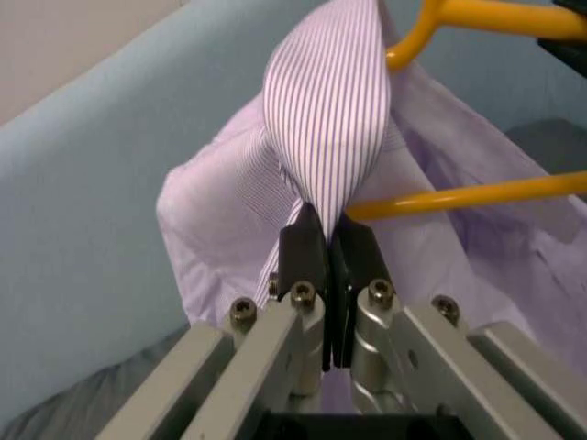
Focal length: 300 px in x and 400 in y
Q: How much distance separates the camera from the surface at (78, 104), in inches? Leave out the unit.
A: 17.6
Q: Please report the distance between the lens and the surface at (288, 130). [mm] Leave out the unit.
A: 130
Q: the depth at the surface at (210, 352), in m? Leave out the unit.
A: 0.075
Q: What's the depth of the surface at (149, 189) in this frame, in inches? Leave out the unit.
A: 19.6
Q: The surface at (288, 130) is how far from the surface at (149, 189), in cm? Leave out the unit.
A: 43.9
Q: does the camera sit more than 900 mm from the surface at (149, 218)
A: nope
